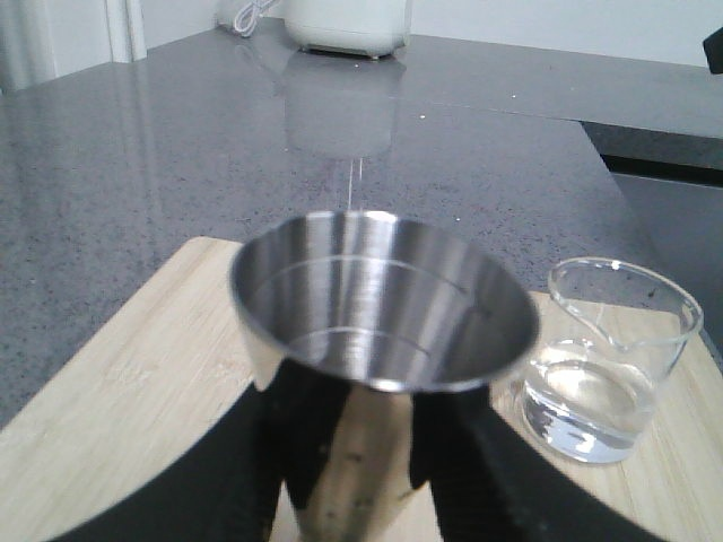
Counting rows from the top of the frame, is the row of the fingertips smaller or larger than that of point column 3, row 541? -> smaller
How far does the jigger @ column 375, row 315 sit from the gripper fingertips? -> approximately 1.9cm
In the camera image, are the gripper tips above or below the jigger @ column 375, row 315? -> below
